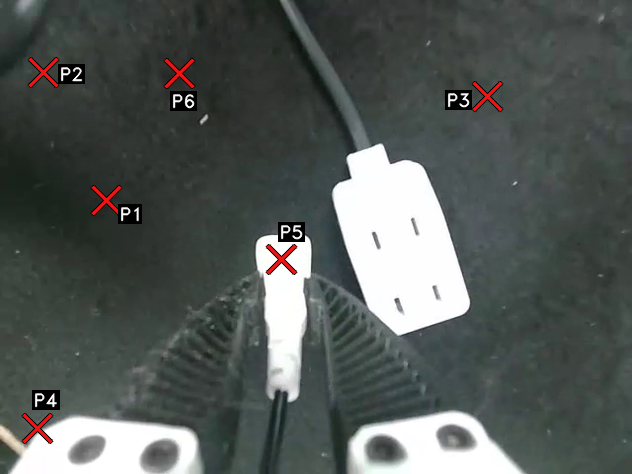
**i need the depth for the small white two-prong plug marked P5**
0.128 m

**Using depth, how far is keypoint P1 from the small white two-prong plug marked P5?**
0.062 m

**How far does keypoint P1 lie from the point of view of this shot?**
0.144 m

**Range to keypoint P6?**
0.136 m

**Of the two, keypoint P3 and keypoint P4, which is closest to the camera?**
keypoint P3

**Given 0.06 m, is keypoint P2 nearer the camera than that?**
no

